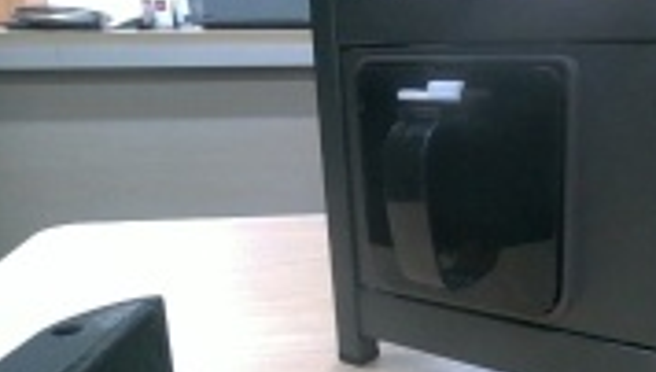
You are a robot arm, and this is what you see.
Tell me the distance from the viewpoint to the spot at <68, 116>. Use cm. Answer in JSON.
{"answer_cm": 164}
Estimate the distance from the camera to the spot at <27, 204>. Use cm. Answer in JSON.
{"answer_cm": 166}
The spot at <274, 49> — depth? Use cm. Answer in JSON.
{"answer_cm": 162}
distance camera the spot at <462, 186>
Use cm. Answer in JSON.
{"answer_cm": 27}
